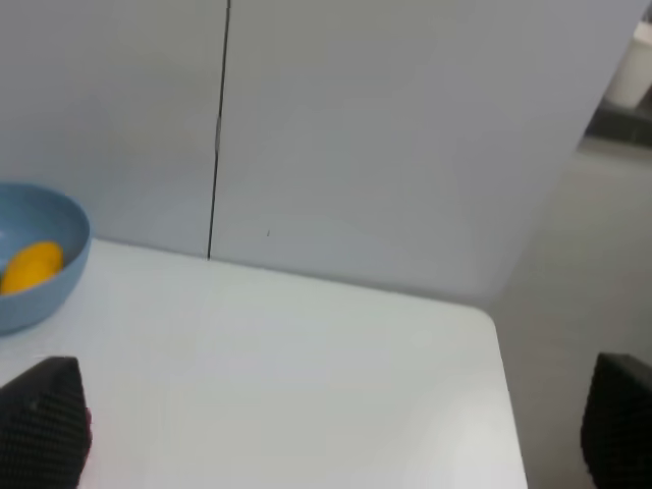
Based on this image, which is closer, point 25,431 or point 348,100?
point 25,431

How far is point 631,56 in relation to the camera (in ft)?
2.416

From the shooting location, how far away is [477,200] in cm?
73.8

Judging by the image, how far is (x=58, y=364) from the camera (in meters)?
0.110

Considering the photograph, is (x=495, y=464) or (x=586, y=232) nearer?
(x=495, y=464)

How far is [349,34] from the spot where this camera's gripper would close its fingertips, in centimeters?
55.3

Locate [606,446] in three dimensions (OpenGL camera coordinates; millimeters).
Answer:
(53, -37, -115)

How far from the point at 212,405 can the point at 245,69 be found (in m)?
0.354

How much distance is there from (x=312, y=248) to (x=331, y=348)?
0.139 m

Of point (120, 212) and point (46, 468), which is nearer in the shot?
point (46, 468)

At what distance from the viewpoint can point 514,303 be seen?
3.268 ft

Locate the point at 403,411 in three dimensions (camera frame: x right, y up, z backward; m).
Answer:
(0.090, -0.181, -0.688)

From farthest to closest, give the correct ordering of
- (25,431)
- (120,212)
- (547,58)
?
(120,212)
(547,58)
(25,431)

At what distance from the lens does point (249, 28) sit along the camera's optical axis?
0.617 metres

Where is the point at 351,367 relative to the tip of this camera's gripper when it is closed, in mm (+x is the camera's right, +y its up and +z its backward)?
(29, -110, -606)

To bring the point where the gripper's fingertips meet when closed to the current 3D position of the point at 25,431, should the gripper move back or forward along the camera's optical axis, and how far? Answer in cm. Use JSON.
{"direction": "back", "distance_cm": 2.5}

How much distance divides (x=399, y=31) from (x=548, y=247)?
46.7 cm

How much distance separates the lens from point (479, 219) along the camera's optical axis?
0.757 meters

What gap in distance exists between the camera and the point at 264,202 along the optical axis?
29.85 inches

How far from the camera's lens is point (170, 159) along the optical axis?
721 mm

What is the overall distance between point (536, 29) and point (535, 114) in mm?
93

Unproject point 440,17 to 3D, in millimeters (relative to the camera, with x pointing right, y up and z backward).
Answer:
(114, 224, -600)

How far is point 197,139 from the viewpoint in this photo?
27.56 inches

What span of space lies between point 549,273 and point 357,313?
34.8 centimetres

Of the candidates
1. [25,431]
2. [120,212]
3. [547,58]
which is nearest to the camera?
[25,431]

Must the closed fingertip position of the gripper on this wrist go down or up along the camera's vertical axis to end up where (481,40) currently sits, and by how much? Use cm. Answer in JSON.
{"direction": "up", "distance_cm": 23.7}

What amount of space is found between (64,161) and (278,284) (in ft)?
0.990
